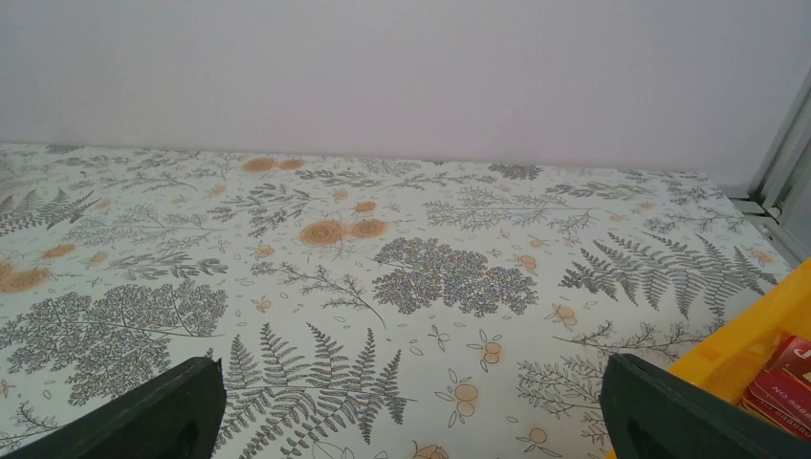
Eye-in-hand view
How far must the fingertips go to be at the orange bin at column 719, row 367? Around 5.6 in
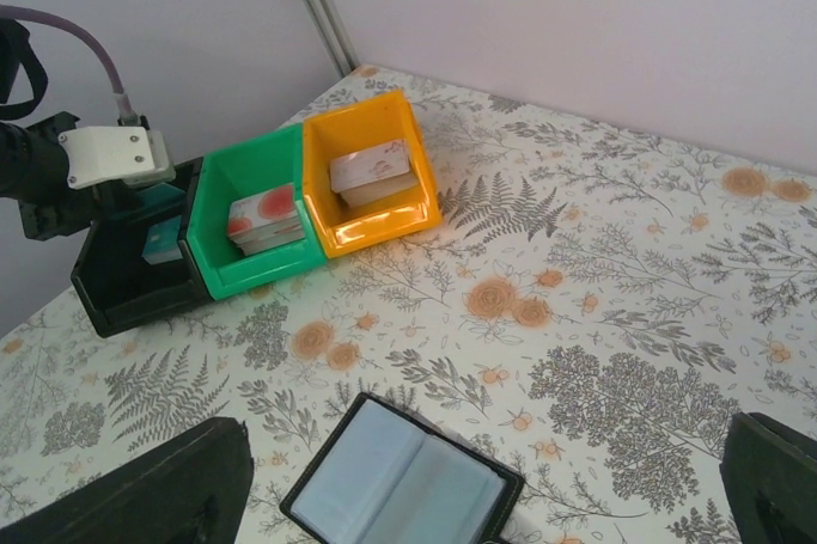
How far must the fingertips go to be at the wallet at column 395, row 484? Around 12.1 in
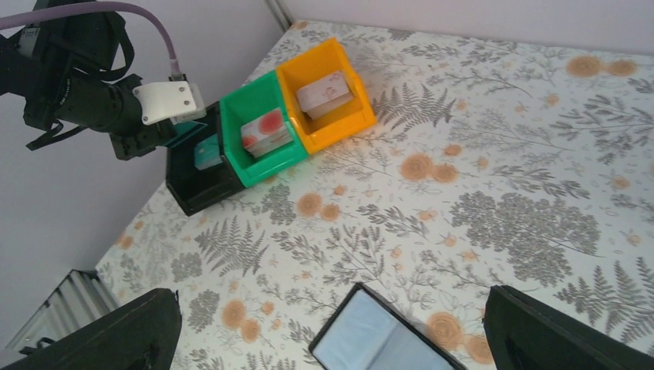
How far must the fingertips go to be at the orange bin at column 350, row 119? Around 17.5 in
